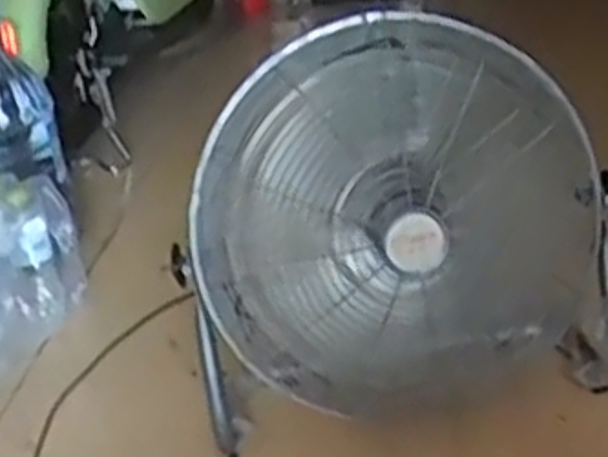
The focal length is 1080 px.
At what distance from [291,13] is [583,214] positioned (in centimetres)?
177.8

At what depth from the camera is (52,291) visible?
1.667m

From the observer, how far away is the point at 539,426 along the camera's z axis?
133.6cm

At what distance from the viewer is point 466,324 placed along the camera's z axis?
1453 millimetres

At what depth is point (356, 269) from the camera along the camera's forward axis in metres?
1.229

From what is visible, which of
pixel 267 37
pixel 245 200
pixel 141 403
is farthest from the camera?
pixel 267 37

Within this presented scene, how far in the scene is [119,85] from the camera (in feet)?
6.760

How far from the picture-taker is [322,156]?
3.894ft

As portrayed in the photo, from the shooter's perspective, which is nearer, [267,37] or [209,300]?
[209,300]

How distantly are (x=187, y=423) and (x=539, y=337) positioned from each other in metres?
0.486

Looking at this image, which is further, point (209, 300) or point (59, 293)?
point (59, 293)

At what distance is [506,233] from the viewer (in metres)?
1.320

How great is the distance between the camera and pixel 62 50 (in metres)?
2.005

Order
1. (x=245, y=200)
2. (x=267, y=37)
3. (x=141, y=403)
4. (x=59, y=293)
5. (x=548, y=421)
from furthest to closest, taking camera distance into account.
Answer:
(x=267, y=37), (x=59, y=293), (x=141, y=403), (x=548, y=421), (x=245, y=200)

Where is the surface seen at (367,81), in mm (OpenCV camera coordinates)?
(75, -171, 1260)

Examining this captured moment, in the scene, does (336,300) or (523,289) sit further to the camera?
(523,289)

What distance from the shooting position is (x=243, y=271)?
125.5 cm

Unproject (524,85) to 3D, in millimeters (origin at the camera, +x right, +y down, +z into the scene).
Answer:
(248, -161, 1199)

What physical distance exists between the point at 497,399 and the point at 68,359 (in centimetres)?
64.9

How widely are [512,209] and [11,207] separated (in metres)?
0.733

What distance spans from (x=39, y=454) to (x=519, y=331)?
2.136 feet

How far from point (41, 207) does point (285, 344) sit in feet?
1.615

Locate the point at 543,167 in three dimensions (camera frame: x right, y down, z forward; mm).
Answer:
(276, -70, 1229)
